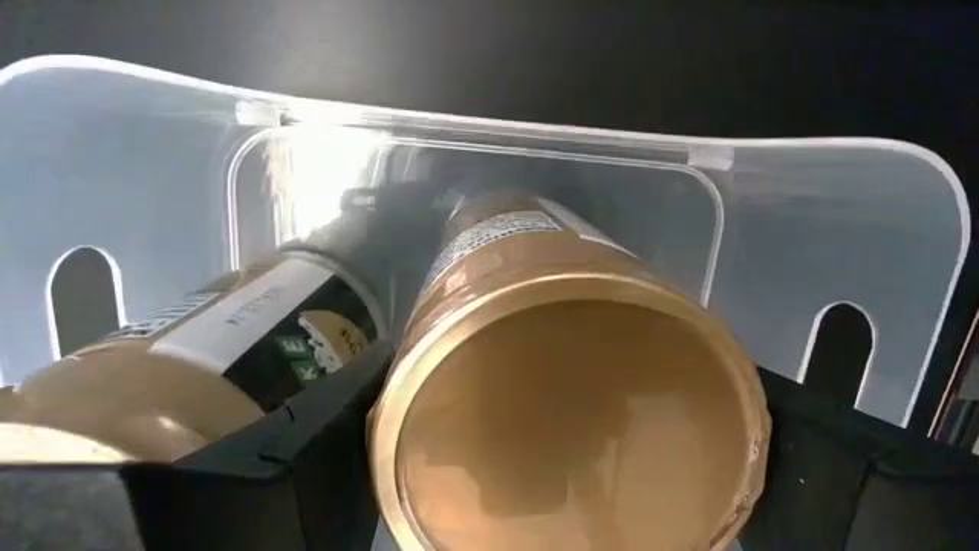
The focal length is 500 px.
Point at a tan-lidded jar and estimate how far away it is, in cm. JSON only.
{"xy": [569, 401], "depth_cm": 7.5}
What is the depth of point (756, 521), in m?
0.078
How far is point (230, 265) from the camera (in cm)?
17.3
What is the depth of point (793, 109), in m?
0.170
